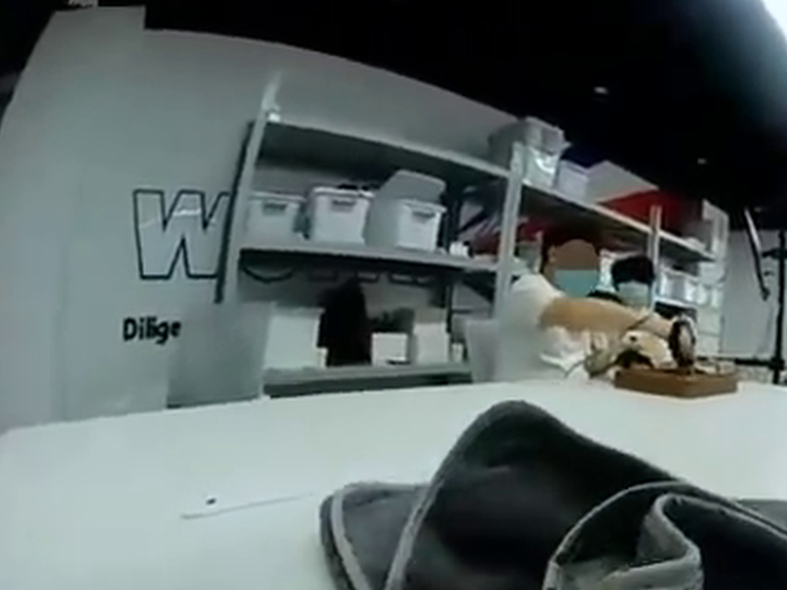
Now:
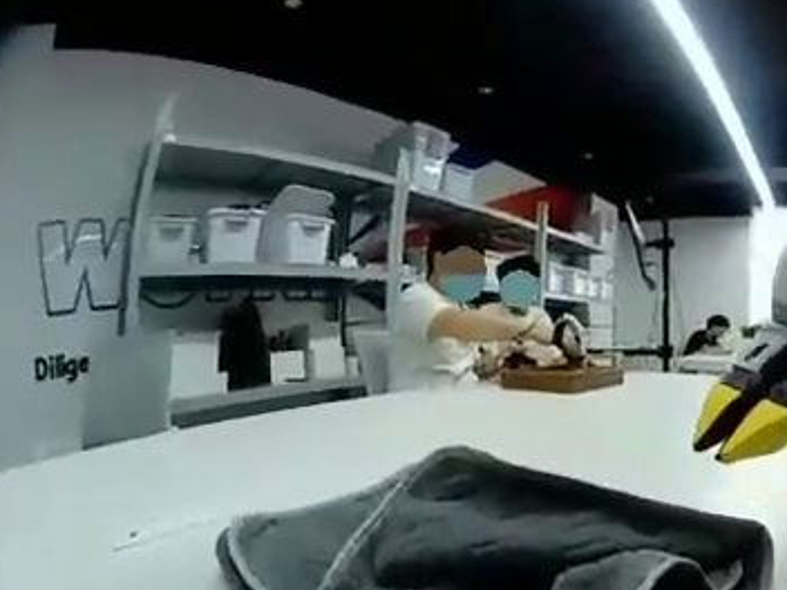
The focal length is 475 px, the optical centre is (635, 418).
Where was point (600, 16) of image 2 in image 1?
[713, 21]
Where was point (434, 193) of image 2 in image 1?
[548, 188]
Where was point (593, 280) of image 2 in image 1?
[703, 287]
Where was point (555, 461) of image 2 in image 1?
[680, 466]
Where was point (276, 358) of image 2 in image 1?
[377, 339]
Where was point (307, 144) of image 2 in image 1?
[418, 132]
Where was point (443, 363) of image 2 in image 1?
[553, 355]
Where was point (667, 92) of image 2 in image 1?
[781, 102]
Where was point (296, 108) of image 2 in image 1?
[406, 97]
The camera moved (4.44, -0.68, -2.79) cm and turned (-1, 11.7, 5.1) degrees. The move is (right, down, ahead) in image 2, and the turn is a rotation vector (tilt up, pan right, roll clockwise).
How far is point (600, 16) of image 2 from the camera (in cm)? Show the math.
Same point in image 1: (713, 21)
Lens distortion: too large to triangulate
Estimated depth: about 206.9 cm
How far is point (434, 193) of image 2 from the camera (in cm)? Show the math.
Same point in image 1: (548, 188)
Lens distortion: too large to triangulate
Estimated depth: about 249.9 cm
